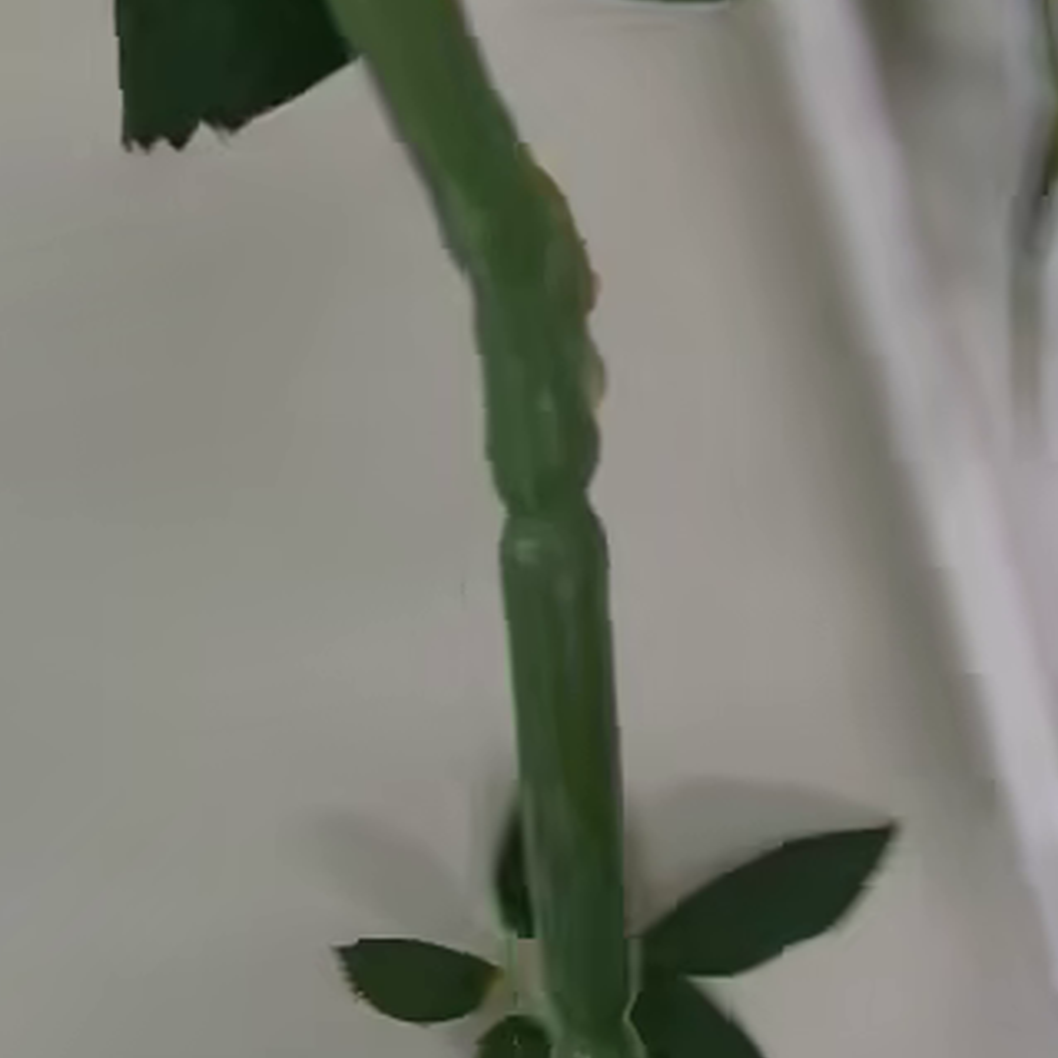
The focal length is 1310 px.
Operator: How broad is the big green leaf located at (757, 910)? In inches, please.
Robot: 1.0 in
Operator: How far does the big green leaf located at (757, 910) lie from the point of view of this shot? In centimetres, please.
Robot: 34.3 cm
